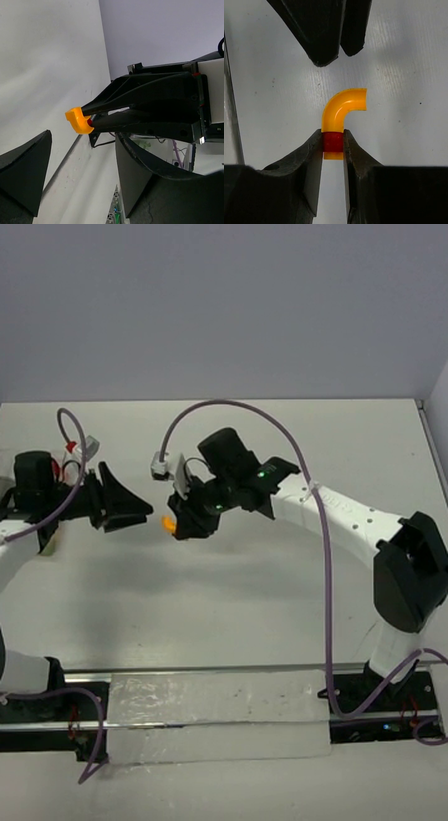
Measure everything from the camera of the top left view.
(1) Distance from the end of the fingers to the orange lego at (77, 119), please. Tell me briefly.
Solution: The fingertips are 3cm from the orange lego at (77, 119).
